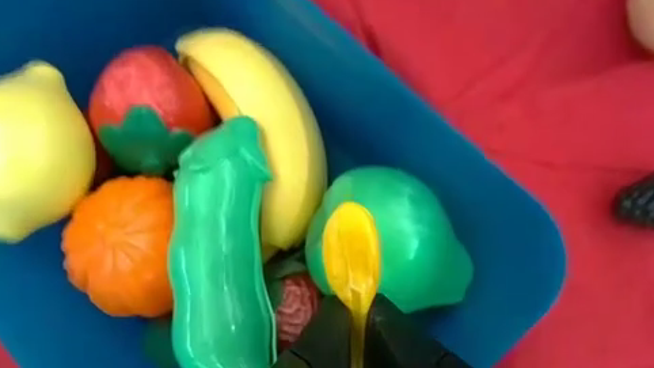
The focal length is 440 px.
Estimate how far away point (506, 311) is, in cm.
11.8
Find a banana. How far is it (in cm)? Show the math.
Pixel: (251, 90)
Opposite edges: (221, 29), (307, 227)
Size in the image = √((307 - 221)² + (227 - 29)²) = 216 px
True size ≈ 8.0 cm
Depth = focal length · true size / size in the image = 440 · 8.0 / 216 = 16.3 cm
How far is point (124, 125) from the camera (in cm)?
15.0
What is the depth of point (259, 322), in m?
0.13
